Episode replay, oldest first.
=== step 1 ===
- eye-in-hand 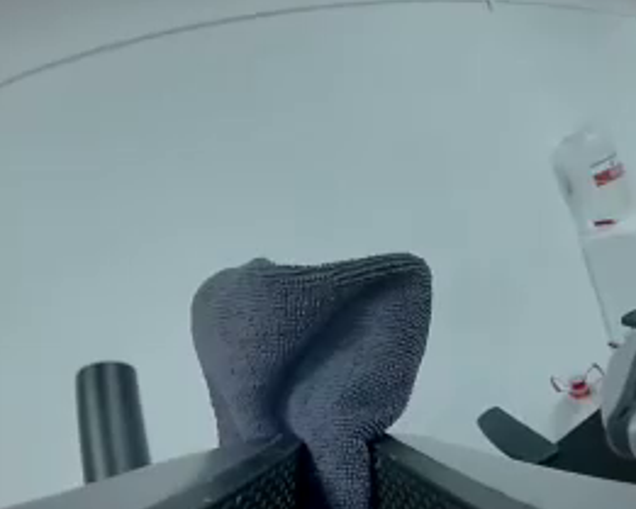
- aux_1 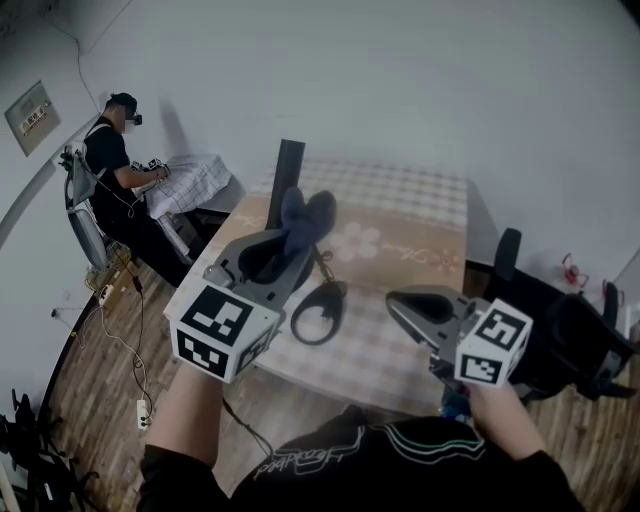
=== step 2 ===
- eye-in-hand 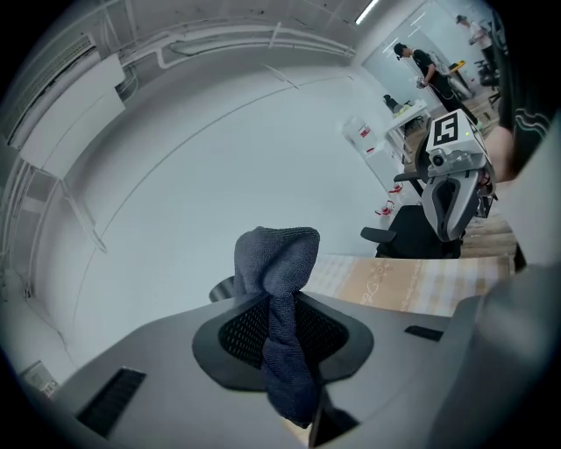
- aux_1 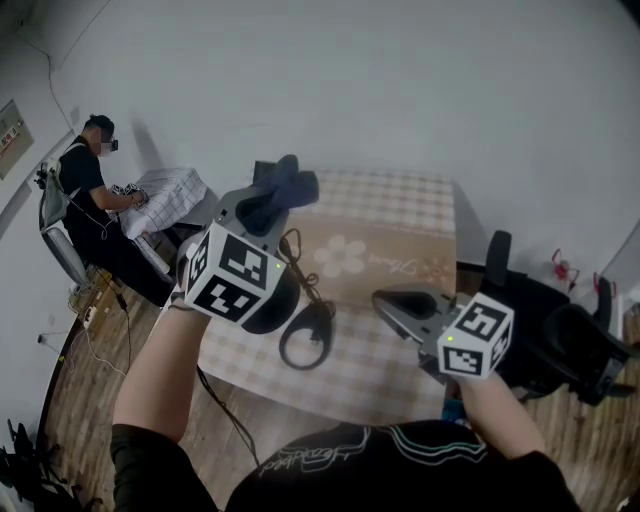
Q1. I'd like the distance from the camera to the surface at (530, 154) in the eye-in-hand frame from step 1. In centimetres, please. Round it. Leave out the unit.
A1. 152

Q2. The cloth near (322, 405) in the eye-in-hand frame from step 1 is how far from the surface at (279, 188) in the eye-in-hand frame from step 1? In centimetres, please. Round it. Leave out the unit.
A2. 105

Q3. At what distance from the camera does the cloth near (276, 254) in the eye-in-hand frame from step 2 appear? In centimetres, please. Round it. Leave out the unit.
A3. 10

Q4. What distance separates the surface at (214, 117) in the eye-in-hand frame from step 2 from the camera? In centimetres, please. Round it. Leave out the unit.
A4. 92

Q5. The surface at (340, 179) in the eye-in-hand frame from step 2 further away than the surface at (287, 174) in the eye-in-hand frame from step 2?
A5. yes

